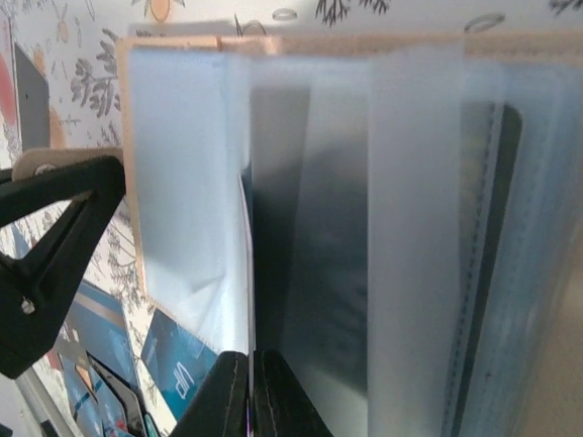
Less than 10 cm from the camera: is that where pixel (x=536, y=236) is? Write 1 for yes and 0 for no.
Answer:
1
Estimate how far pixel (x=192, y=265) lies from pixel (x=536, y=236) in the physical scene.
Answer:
roughly 11.0 cm
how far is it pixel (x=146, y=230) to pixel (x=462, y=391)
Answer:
roughly 12.6 cm
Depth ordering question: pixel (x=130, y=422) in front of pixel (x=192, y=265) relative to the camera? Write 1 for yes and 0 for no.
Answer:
0
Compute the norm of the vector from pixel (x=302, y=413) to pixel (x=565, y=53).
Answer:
roughly 6.5 cm
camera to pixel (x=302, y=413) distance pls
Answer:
roughly 6.4 cm
